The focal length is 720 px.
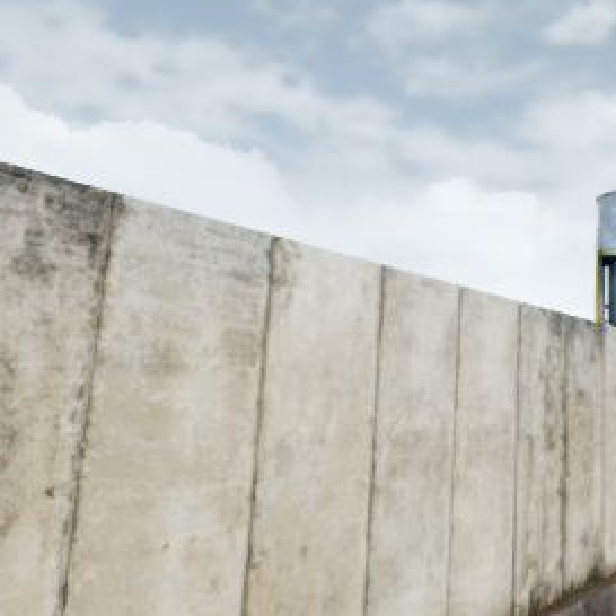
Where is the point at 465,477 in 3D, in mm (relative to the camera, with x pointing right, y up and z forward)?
(1313, -1396, 6387)

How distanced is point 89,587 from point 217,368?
1.25 meters

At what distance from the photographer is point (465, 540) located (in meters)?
6.38

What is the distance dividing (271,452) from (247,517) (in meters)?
0.40

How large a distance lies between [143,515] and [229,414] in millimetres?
732

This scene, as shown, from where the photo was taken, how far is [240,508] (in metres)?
4.27

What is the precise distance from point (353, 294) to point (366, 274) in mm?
221

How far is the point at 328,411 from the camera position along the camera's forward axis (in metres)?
4.89

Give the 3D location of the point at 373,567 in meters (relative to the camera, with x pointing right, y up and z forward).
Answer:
(0.44, -1.78, 5.32)

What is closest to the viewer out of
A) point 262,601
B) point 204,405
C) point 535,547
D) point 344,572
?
point 204,405

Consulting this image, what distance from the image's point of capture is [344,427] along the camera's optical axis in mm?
5032

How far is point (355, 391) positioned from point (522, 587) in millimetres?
3382

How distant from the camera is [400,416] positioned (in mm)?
5584

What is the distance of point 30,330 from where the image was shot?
10.5 feet

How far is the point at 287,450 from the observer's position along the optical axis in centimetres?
458

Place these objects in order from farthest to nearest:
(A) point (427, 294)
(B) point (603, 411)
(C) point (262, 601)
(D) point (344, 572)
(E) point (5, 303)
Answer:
(B) point (603, 411) > (A) point (427, 294) > (D) point (344, 572) > (C) point (262, 601) > (E) point (5, 303)

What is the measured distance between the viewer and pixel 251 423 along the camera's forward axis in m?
4.32

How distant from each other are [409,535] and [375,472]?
70cm

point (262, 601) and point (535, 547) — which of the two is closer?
point (262, 601)

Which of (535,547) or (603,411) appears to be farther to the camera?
(603,411)

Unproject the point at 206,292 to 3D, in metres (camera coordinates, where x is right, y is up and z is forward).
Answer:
(-0.58, 0.10, 4.01)

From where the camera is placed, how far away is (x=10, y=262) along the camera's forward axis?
10.2ft

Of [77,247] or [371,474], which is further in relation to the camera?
[371,474]
